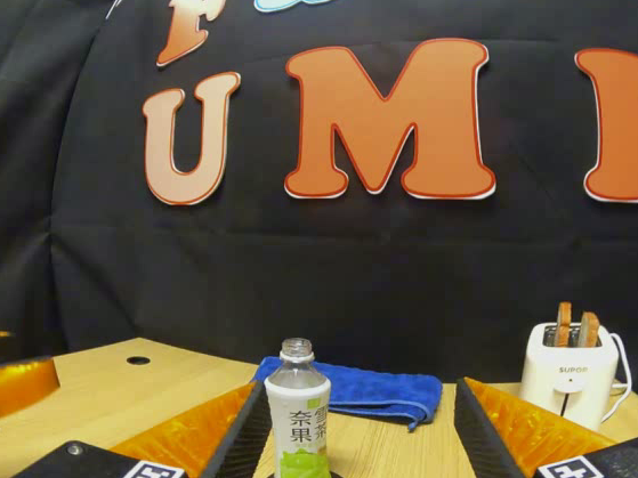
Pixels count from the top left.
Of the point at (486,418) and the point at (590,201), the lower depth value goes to the point at (486,418).
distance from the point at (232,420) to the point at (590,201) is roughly 59 centimetres
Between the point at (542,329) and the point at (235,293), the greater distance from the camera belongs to the point at (235,293).
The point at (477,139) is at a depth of 52 centimetres.
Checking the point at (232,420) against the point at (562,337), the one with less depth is the point at (232,420).
